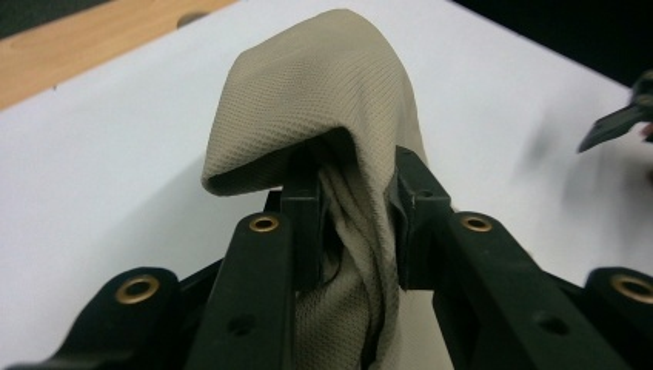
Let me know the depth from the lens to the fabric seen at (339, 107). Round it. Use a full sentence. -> The fabric seen at (339, 107) is at a depth of 9 cm.
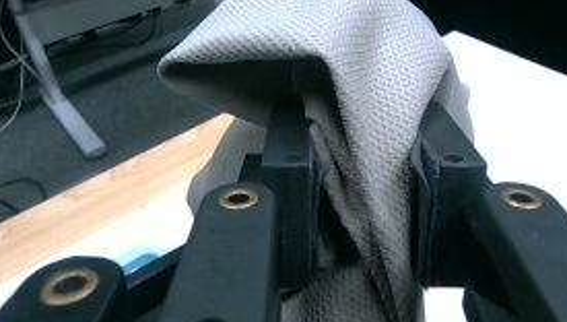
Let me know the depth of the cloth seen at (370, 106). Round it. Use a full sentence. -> The cloth seen at (370, 106) is at a depth of 9 cm.
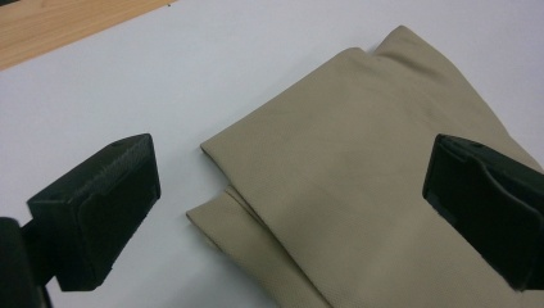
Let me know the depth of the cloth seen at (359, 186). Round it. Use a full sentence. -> The cloth seen at (359, 186) is at a depth of 15 cm.
